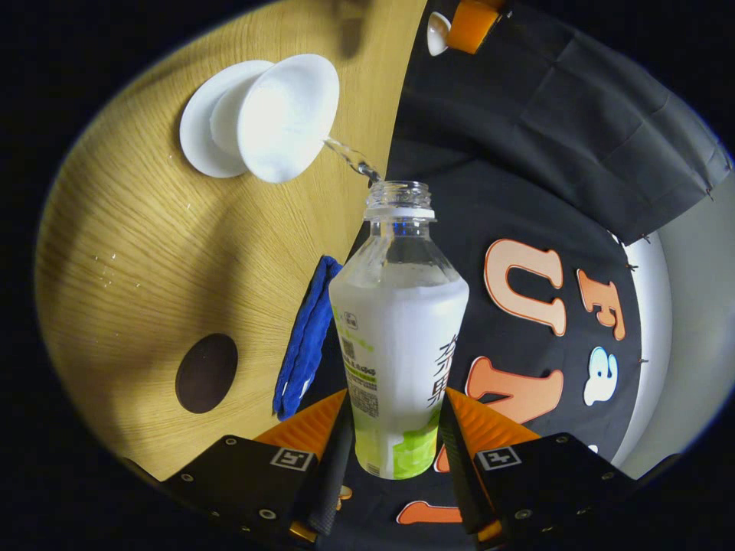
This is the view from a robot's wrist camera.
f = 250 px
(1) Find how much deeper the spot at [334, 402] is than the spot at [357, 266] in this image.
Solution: 2.5 cm.
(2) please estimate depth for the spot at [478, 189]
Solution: 70.5 cm.
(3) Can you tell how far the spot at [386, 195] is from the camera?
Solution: 8.9 cm.
